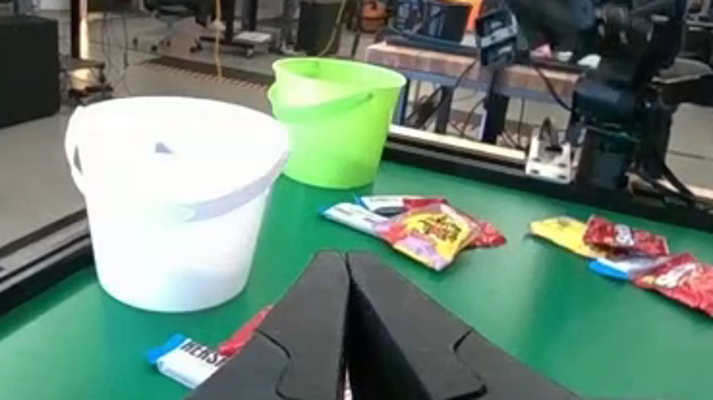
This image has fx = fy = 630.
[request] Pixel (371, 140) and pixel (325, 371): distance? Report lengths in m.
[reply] Close to 0.622 metres.
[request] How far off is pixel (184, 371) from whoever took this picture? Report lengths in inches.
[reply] Looks like 13.8 inches.
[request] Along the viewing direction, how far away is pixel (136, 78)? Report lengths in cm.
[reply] That's 428.0 centimetres.
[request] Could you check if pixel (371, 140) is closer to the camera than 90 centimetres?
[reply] Yes.
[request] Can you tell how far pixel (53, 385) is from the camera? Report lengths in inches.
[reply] About 13.1 inches from the camera.
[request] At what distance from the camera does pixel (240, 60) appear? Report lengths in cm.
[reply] Roughly 493.5 centimetres.
